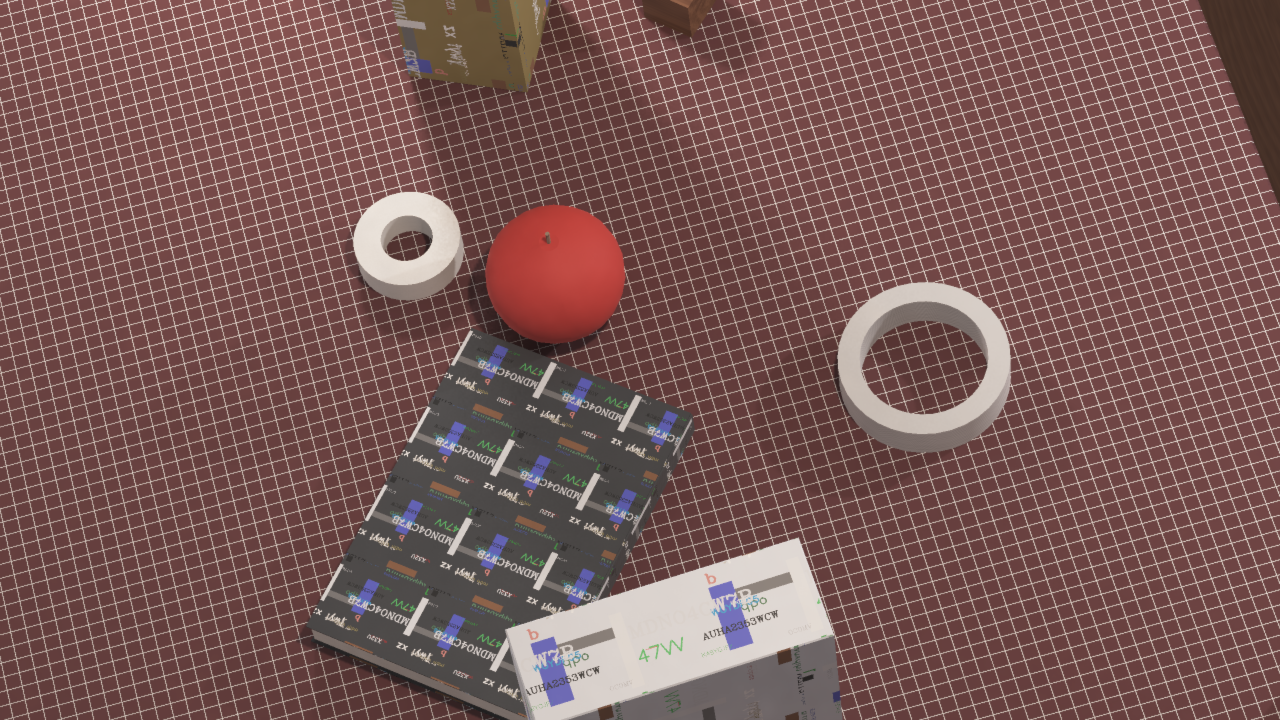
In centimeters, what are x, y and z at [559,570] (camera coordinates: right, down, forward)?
(-4.7, 12.2, 253.0)

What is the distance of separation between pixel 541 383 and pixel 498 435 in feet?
0.138

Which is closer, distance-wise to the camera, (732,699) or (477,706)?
(732,699)

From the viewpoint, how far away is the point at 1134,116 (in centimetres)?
266.9

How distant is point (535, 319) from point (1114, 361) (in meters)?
0.345

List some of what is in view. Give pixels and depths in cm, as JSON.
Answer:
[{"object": "book", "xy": [498, 520], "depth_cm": 254.9}]

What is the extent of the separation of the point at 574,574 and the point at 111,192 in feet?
1.338

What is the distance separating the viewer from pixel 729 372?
2.607m

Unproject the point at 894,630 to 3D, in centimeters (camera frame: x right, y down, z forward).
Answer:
(14.7, 15.6, 251.8)

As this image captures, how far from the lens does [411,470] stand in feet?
8.429

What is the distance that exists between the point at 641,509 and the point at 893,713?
19.2 cm

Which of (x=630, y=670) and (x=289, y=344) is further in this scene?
(x=289, y=344)

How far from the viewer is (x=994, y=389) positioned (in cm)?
256.0

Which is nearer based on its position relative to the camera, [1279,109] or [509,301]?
[509,301]

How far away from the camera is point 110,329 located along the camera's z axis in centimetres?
265.6

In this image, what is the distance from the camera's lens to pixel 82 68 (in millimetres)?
2748

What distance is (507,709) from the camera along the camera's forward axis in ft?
8.173

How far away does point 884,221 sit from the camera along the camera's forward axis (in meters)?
2.648
